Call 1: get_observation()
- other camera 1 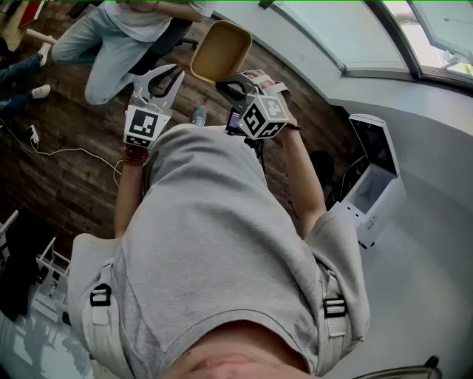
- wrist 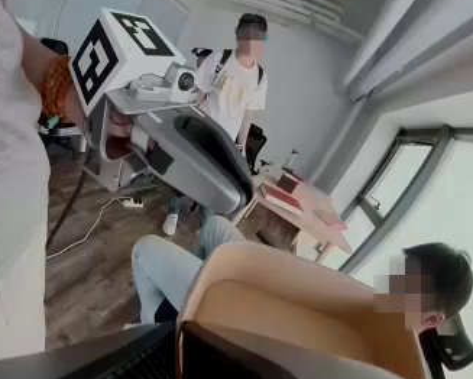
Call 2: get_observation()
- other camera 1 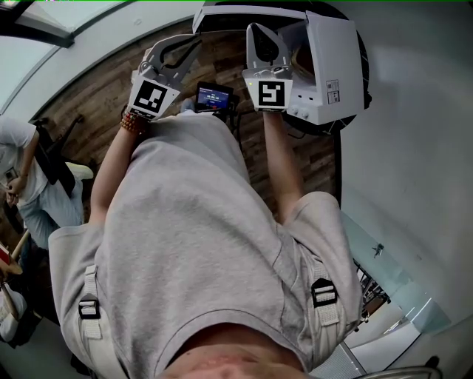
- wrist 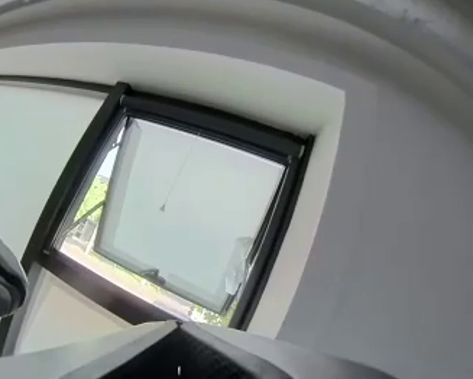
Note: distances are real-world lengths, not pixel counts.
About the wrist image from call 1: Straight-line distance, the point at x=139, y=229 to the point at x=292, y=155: one hundred sixty-five centimetres.
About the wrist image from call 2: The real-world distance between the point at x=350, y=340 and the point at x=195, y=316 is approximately seventy-four centimetres.
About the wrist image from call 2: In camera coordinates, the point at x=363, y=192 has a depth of fifty-six centimetres.
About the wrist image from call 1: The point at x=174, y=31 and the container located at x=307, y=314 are four hundred eight centimetres apart.
